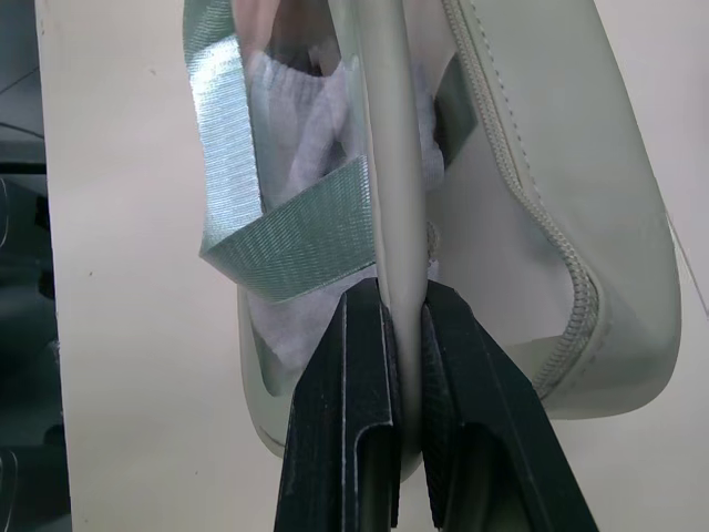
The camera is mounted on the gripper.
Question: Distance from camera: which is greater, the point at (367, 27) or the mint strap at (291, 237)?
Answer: mint strap at (291, 237)

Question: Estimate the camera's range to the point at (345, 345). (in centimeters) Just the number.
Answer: 6.9

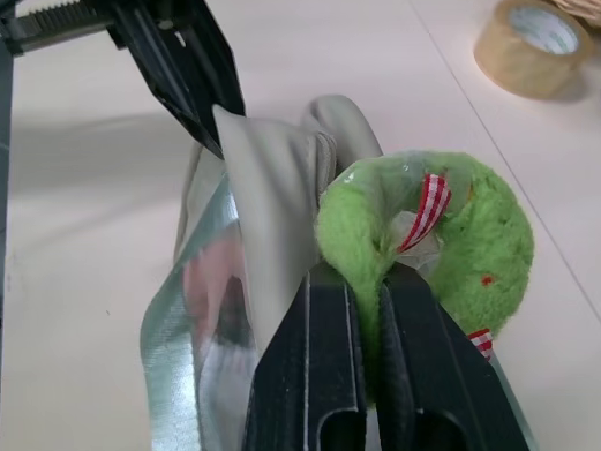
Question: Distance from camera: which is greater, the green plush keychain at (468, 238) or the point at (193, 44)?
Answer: point at (193, 44)

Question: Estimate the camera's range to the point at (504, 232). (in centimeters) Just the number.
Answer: 9.9

